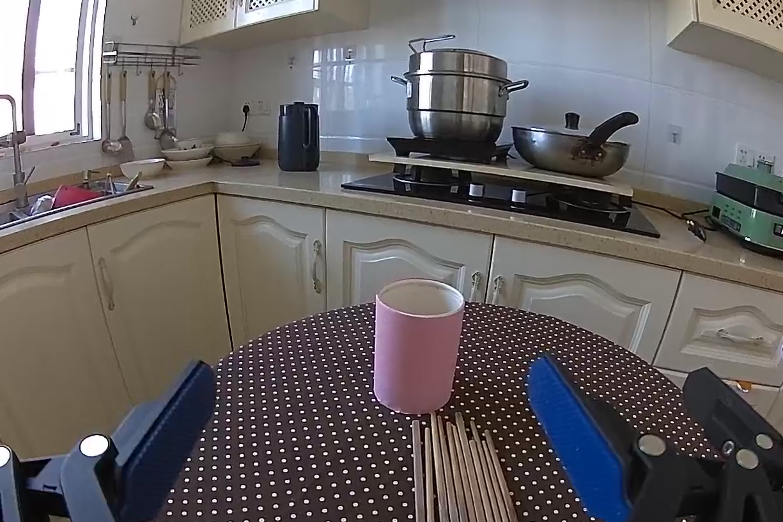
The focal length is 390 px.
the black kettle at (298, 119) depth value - 122.2 centimeters
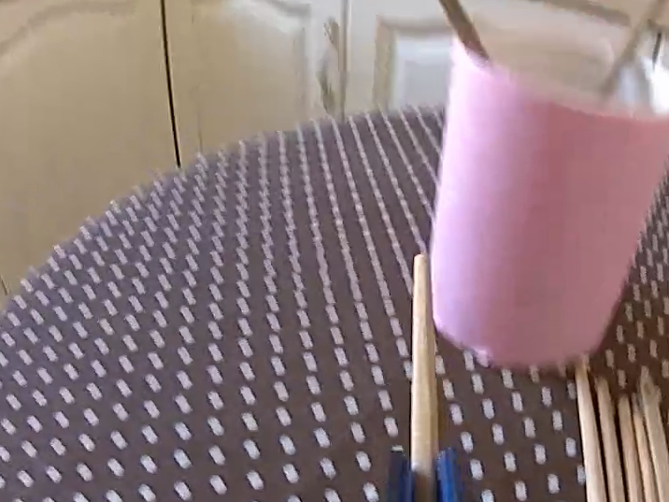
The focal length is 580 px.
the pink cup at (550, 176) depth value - 16.7 centimeters
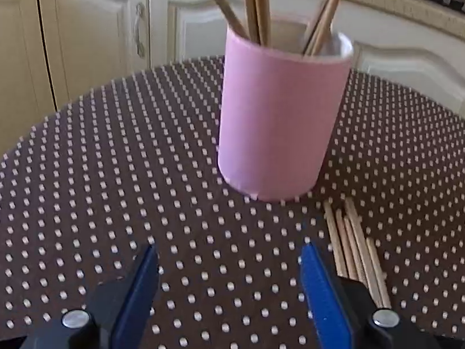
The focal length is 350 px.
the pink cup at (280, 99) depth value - 19.7 centimeters
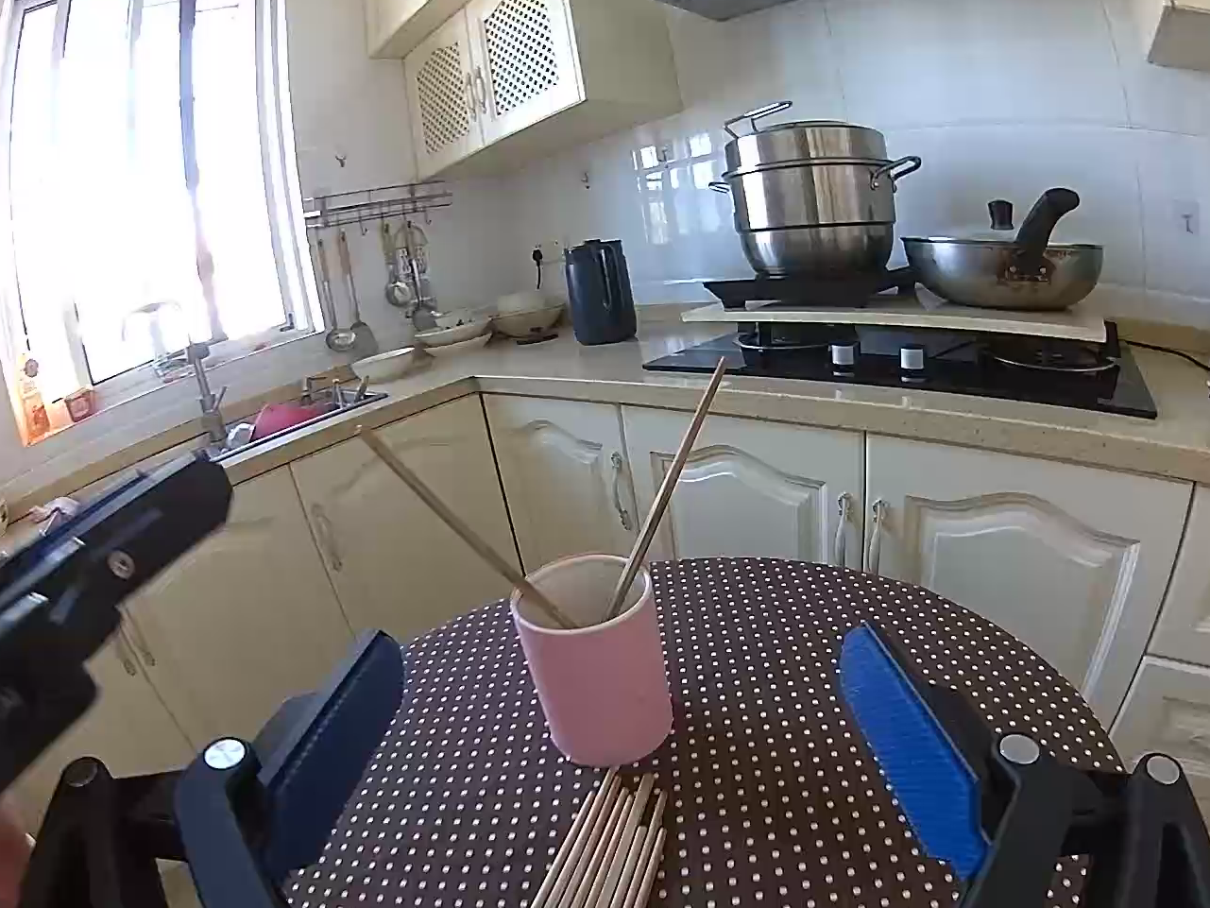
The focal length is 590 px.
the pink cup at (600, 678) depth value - 30.1 centimeters
